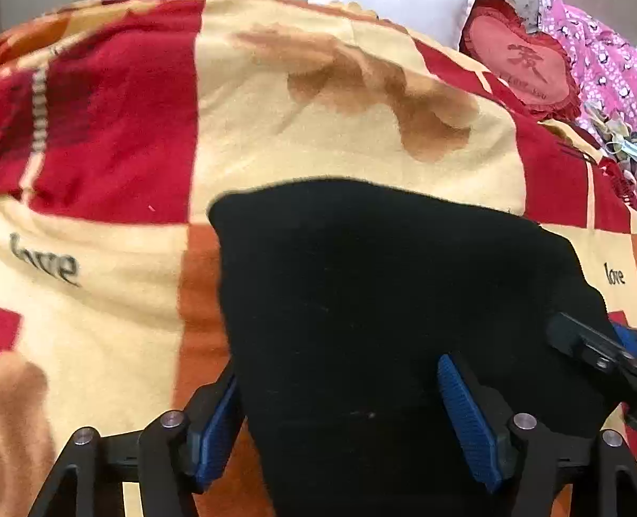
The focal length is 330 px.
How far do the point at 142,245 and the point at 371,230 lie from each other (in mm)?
117

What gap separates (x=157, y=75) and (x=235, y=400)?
0.659 ft

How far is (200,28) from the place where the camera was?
0.709 ft

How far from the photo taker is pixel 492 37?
1.984 feet

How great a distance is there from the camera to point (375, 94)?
200 millimetres

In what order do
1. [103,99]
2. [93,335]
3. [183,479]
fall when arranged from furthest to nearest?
1. [103,99]
2. [93,335]
3. [183,479]

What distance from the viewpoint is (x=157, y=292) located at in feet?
0.420

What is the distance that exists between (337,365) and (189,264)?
8.5 centimetres

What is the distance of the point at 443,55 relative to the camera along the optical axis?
0.354 meters

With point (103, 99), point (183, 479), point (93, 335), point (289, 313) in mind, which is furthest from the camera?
point (103, 99)

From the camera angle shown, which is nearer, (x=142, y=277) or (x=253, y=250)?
(x=253, y=250)

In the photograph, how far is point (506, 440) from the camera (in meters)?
0.059

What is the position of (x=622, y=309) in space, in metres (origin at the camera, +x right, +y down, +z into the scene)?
(0.335, 0.051, 0.241)

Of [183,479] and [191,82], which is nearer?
[183,479]

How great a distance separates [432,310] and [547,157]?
237mm

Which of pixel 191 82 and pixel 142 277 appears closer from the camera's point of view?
pixel 142 277

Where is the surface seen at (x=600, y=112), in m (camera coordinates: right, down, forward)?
(0.888, -0.499, 0.676)

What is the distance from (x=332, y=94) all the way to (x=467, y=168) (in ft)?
0.368

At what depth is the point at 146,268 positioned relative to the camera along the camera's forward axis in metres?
0.132

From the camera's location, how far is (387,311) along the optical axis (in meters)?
0.105

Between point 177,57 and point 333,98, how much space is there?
0.360 ft

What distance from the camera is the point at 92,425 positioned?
3.96 inches

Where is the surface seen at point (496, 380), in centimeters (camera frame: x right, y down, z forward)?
(7.3, 5.0, 11.4)
